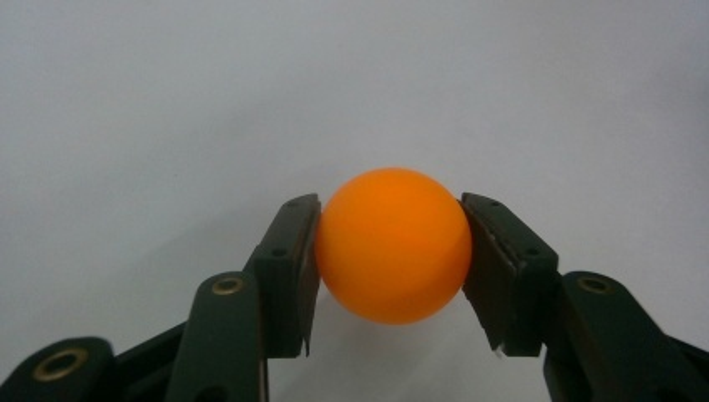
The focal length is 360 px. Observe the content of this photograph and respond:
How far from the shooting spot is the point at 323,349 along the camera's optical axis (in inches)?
5.12

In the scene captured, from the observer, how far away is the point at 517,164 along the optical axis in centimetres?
19.0

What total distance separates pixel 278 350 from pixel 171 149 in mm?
121

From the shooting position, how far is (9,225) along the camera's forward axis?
0.133 metres

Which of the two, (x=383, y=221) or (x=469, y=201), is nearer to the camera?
(x=383, y=221)

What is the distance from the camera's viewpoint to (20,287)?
0.124 meters

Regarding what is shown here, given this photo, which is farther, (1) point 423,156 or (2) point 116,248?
(1) point 423,156

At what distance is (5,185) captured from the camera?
0.140 m

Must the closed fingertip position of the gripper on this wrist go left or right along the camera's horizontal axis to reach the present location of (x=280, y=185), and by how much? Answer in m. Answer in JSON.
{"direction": "left", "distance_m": 0.043}

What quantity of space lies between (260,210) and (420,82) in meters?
0.120

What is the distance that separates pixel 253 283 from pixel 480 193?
0.137 meters

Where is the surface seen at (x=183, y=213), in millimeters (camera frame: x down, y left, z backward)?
(5, 70, -147)

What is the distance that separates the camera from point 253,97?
183mm

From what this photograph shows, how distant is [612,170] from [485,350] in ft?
0.439

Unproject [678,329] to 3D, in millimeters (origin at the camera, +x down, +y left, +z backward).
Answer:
(56, -141, -158)

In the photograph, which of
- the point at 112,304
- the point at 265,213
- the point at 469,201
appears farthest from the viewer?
the point at 265,213

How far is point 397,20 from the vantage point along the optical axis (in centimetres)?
23.5

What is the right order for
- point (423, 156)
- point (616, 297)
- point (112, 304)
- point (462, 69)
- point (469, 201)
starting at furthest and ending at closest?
point (462, 69) → point (423, 156) → point (112, 304) → point (469, 201) → point (616, 297)

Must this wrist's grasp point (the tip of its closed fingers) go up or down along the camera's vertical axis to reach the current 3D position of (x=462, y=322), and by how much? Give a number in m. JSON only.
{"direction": "down", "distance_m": 0.040}

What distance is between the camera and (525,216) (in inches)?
6.85

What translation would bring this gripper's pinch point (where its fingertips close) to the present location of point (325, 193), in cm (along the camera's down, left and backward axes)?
(-1.1, 2.3, -4.9)

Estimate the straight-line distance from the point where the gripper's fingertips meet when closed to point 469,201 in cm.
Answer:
3.1

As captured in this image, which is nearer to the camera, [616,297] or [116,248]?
[616,297]

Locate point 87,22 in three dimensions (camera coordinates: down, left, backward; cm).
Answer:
(-9.4, 14.0, -18.9)

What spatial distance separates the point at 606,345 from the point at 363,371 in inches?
3.64

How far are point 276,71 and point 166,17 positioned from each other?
71mm

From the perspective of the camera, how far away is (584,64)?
246 mm
